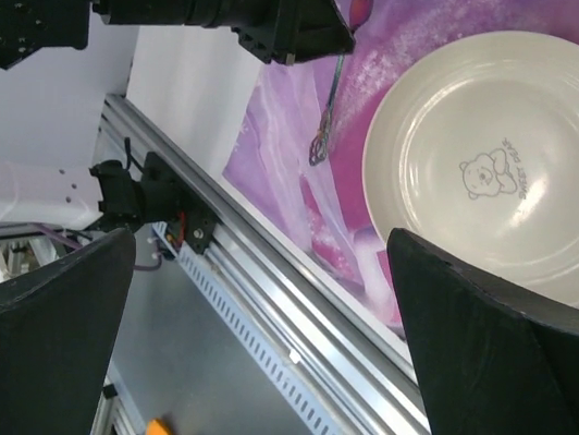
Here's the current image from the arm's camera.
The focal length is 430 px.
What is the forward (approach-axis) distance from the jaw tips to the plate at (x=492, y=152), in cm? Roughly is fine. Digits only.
13
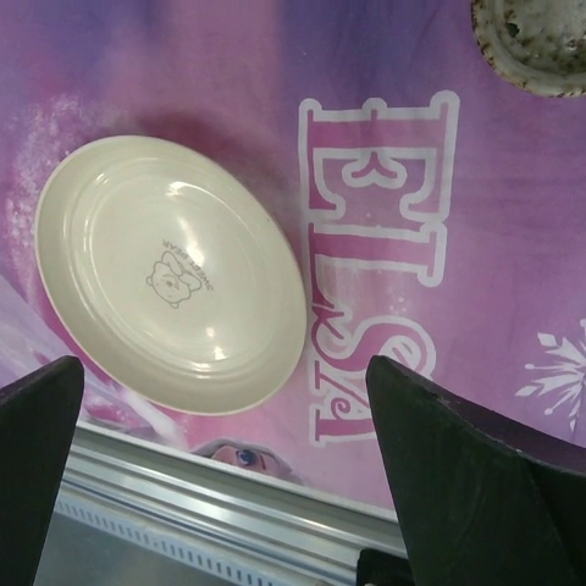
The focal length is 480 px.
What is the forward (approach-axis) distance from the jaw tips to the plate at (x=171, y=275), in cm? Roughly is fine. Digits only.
14
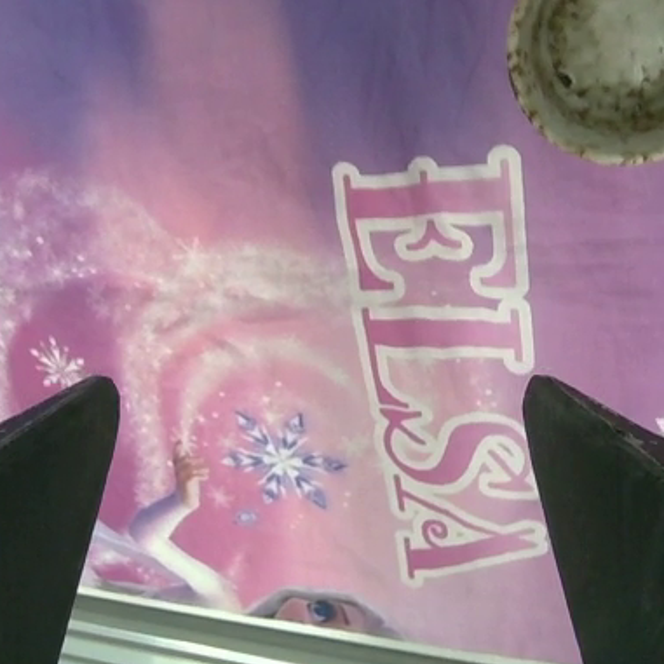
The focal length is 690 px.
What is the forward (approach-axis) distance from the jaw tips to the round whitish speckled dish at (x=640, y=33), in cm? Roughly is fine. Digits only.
13
